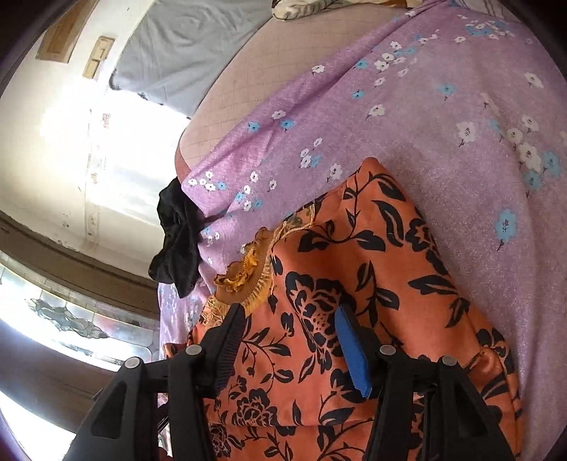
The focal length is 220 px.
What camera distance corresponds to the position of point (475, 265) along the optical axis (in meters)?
0.109

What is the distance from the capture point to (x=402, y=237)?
0.456ft

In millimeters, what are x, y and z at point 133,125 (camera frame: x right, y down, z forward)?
(-555, -447, 540)

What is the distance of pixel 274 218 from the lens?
32.0 centimetres

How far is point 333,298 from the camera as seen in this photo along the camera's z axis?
0.516 ft

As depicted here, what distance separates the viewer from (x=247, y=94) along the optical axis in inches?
13.74

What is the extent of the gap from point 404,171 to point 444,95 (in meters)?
0.114

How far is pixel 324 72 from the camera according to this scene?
0.928 feet

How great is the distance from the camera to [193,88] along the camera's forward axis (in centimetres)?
41.3

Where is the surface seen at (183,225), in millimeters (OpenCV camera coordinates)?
(-293, -70, 564)

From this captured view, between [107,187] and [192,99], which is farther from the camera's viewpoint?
[107,187]

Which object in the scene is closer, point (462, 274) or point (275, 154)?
point (462, 274)

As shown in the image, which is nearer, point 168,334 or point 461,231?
point 461,231

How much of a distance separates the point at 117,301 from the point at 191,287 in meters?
0.840

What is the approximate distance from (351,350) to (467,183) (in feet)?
0.501

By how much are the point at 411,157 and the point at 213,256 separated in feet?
1.285

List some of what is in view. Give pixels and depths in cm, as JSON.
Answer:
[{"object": "bedsheet", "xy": [442, 123], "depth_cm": 14.4}, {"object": "collar", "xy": [248, 273], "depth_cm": 29.3}, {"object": "dress", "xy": [354, 270], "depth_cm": 16.8}, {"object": "black garment", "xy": [177, 237], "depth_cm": 54.5}]

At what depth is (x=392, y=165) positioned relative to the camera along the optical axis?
0.607 feet
